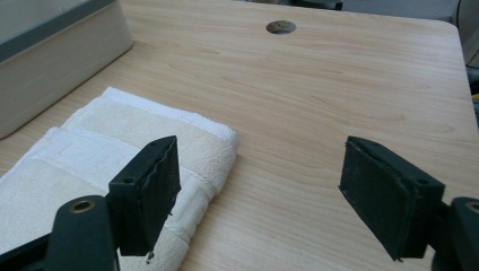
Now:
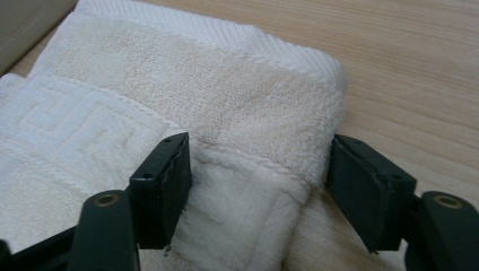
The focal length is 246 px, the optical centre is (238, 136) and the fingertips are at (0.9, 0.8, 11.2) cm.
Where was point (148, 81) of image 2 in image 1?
[137, 135]
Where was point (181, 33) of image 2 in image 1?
[160, 113]
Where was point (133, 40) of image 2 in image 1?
[133, 114]
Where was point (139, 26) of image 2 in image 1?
[138, 108]
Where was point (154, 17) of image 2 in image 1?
[147, 105]
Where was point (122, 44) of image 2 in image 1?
[126, 116]
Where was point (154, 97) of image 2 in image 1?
[139, 142]
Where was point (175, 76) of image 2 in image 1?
[153, 132]
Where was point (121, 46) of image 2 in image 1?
[125, 117]
